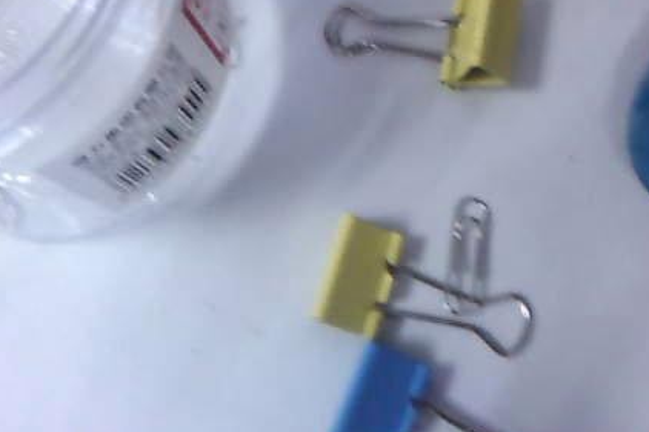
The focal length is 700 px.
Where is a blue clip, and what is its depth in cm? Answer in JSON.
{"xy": [377, 418], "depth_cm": 15.2}
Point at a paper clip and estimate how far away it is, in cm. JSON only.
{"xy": [475, 57], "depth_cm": 16.3}
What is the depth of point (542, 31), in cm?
17.5
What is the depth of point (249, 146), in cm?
18.3
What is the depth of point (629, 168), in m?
0.16
